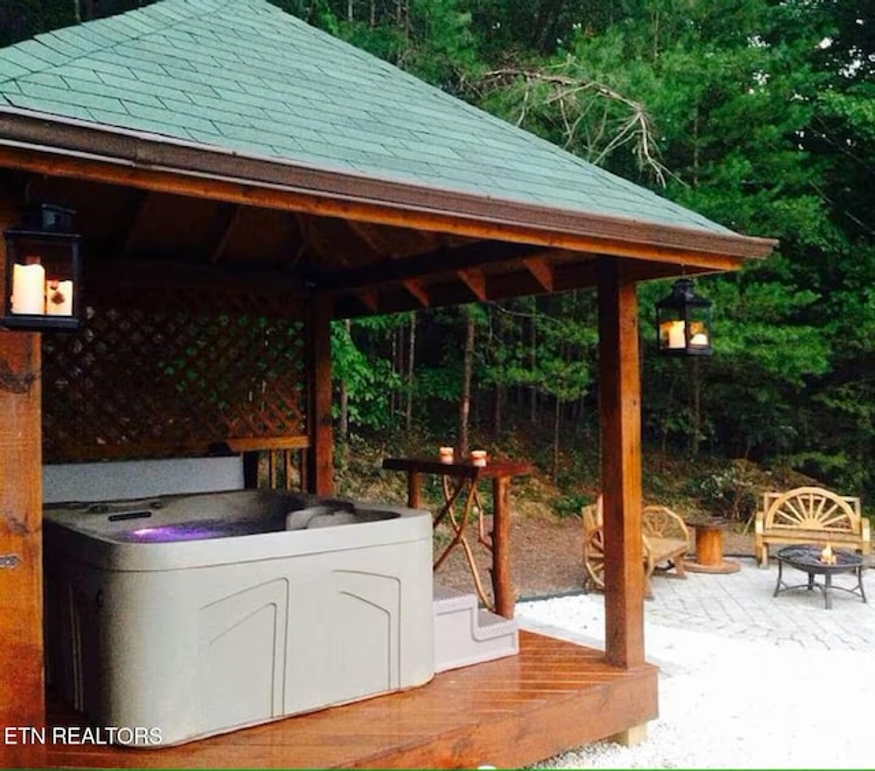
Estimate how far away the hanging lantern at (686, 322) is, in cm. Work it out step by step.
Edges: (683, 278), (683, 355)
Physical size ≈ 38.7 cm
Size in the image = 355 − 278 = 77 px
Focal length ≈ 810 px
Distance from the camera = focal length × physical size ÷ size in the image = 810 × 38.7 ÷ 77 = 407.1 cm
